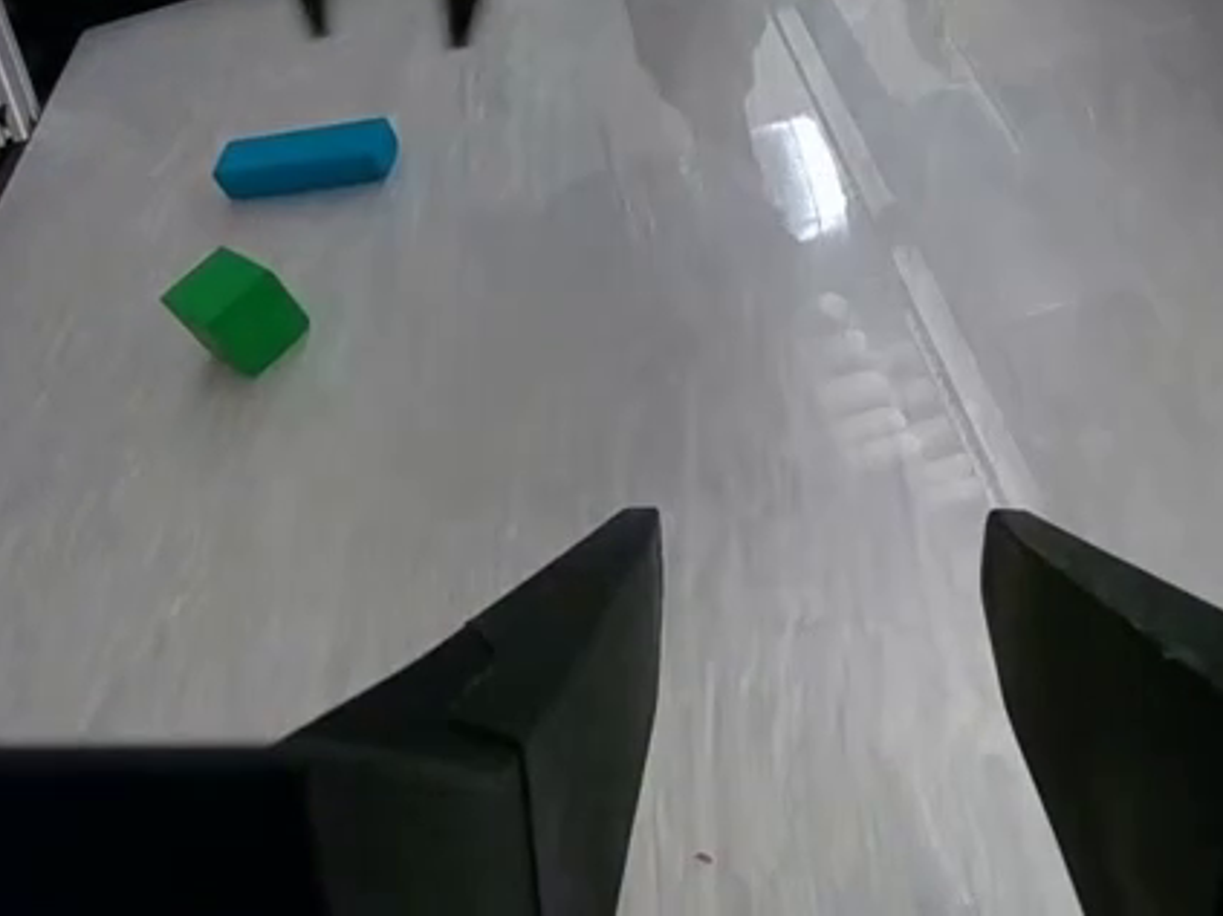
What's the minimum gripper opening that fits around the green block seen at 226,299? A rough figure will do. 4 cm.
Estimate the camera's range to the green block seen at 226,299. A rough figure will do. 32 cm.
